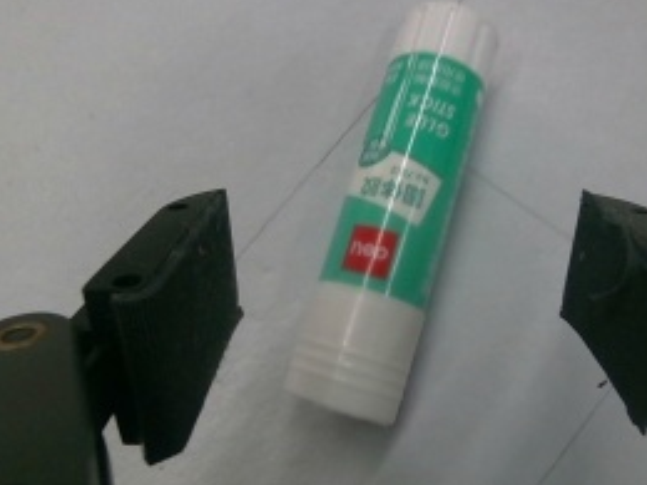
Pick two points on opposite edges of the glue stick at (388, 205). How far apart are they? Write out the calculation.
True size ≈ 2.3 cm
Opposite edges: (349, 194), (450, 223)
Size in the image = √((450 − 349)² + (223 − 194)²) = 105 px
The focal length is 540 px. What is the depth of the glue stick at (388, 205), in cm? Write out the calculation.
Distance from the camera = focal length × true size ÷ size in the image = 540 × 2.3 ÷ 105 = 11.8 cm
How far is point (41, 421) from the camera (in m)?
0.060
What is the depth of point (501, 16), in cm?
14.9
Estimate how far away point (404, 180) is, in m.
0.116
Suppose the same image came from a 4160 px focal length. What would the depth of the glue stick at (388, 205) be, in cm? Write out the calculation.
Distance from the camera = focal length × true size ÷ size in the image = 4160 × 2.3 ÷ 105 = 91.1 cm
